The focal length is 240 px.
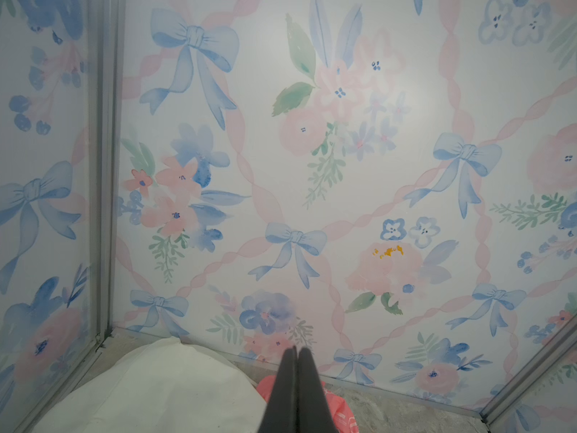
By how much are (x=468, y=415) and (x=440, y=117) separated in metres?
0.870

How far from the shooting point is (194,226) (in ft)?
1.808

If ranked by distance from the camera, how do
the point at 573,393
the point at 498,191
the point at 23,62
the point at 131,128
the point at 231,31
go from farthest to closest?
the point at 573,393
the point at 498,191
the point at 131,128
the point at 231,31
the point at 23,62

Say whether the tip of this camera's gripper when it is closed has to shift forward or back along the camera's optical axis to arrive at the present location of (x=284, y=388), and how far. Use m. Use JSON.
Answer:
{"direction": "back", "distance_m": 0.023}

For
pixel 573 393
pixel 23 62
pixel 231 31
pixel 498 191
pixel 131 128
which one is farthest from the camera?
pixel 573 393

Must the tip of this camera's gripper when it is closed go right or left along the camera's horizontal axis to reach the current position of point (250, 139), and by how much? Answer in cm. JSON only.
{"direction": "left", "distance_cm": 7.8}

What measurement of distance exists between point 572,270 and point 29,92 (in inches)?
43.86

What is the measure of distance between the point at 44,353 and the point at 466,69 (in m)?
0.952

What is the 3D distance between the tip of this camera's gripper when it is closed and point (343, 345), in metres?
0.671

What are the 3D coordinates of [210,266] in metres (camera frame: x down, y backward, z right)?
(0.114, -0.589, -0.188)

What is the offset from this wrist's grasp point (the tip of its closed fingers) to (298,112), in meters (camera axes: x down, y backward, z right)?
(-0.239, -0.374, 0.017)

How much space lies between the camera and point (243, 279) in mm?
603

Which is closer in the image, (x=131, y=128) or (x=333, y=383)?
(x=131, y=128)

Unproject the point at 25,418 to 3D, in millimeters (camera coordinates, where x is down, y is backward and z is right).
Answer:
(366, -479, -509)

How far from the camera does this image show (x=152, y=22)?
16.50 inches

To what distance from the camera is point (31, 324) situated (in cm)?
43.7

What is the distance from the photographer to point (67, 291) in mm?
503

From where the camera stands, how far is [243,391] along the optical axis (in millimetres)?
513

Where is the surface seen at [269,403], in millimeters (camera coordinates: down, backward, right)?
(48, -65, -5)

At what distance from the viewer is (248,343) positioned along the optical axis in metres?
0.675

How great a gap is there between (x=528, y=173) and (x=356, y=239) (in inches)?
15.19

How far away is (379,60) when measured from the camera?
43.6 cm

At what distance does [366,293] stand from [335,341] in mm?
169

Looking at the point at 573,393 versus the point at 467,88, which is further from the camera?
the point at 573,393

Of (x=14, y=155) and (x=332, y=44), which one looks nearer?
(x=14, y=155)

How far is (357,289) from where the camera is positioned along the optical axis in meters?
0.612

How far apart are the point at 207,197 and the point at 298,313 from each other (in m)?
0.362
